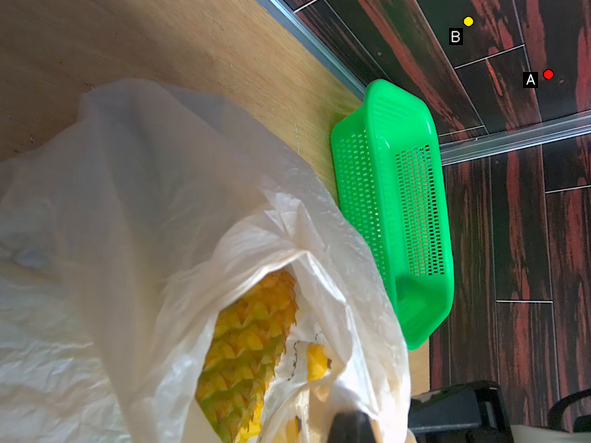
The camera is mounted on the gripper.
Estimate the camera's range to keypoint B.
44.2 cm

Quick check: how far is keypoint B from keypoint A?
20.2 cm

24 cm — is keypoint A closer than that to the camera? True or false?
false

